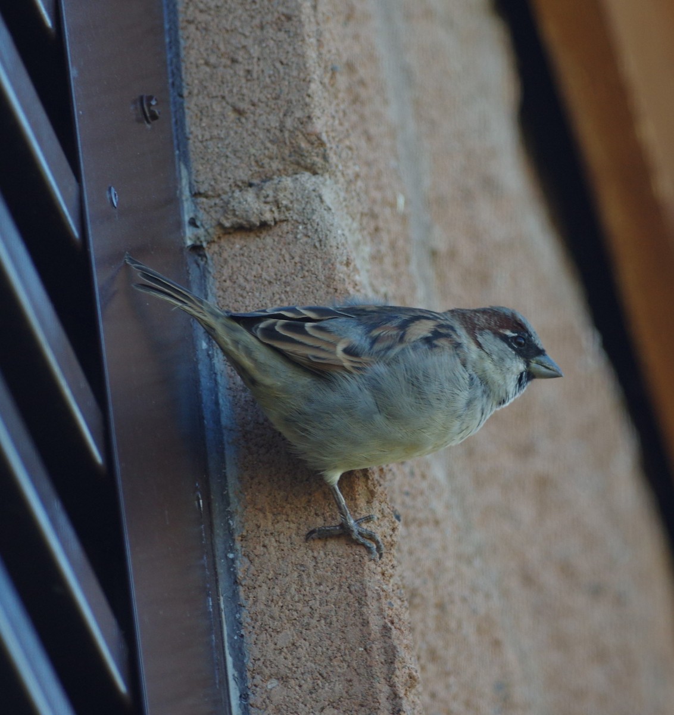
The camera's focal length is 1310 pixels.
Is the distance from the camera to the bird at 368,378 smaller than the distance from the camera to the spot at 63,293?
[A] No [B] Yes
A
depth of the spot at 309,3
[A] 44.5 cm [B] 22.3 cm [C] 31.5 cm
A
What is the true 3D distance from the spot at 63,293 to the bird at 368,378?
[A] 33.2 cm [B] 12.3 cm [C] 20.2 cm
B
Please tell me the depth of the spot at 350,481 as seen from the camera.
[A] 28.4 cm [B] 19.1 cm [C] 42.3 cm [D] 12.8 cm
C
